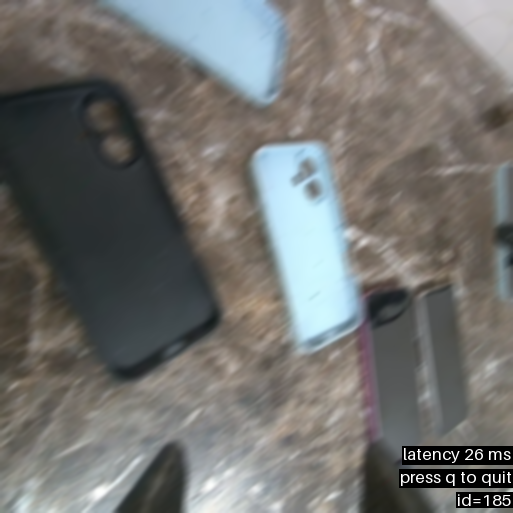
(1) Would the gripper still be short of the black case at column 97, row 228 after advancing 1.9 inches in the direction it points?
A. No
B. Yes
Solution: B
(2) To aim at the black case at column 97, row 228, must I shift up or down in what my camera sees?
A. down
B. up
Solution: B
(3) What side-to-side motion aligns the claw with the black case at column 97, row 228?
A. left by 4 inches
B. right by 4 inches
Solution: A
